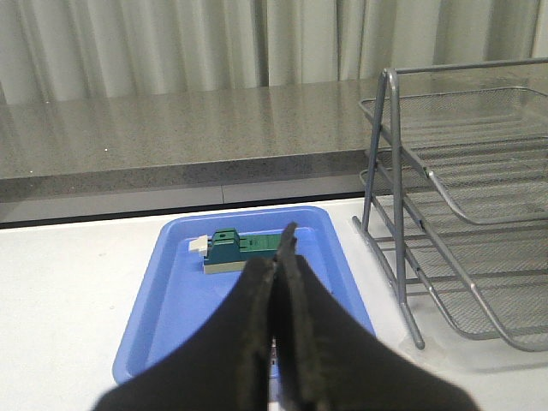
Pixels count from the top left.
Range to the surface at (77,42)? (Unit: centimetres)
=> 117.1
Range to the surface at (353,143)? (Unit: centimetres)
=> 73.6
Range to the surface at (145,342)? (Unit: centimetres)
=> 45.2
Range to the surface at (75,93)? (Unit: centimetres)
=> 120.8
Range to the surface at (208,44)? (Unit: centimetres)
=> 113.6
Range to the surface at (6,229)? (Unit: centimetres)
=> 71.7
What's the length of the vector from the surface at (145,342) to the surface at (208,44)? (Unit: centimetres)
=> 87.8
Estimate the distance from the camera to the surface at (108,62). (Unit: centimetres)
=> 116.1
